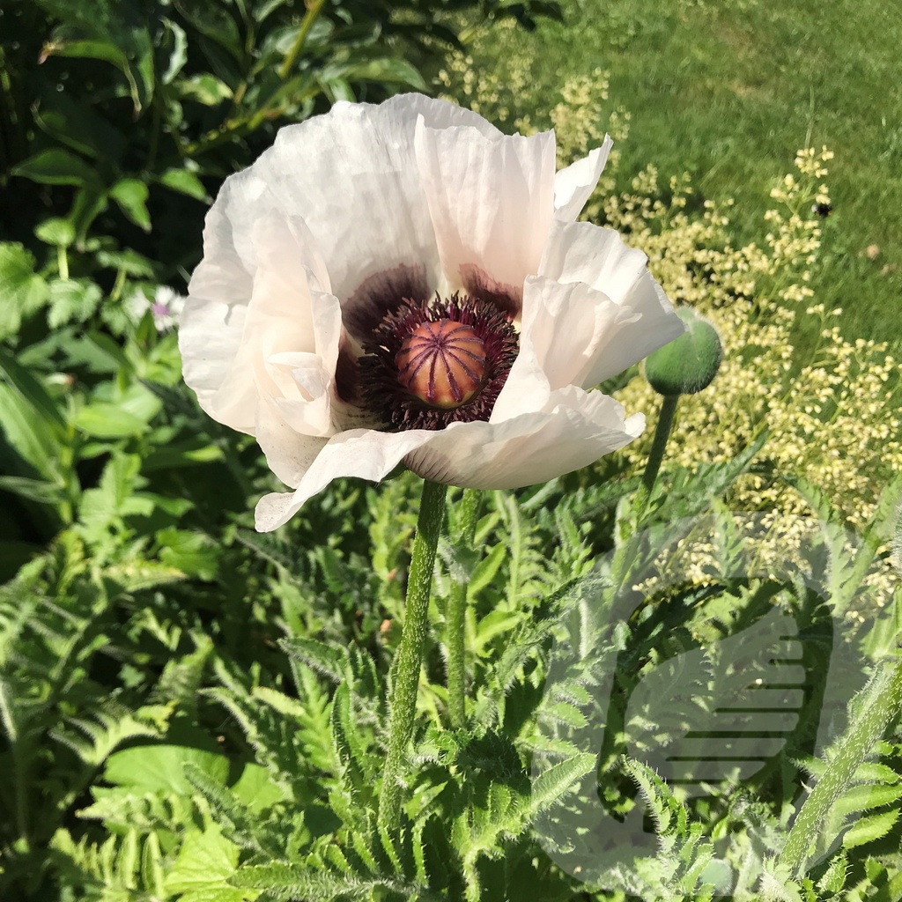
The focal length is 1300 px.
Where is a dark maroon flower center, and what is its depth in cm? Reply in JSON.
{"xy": [437, 364], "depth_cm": 32.7}
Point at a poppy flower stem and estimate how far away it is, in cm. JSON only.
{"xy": [411, 648], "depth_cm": 33.0}
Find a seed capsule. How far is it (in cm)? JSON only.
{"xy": [442, 364], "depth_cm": 32.8}
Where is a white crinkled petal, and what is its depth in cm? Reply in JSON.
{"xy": [470, 450], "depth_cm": 28.4}
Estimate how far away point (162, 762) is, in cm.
54.0
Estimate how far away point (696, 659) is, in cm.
44.4
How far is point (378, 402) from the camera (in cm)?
35.0
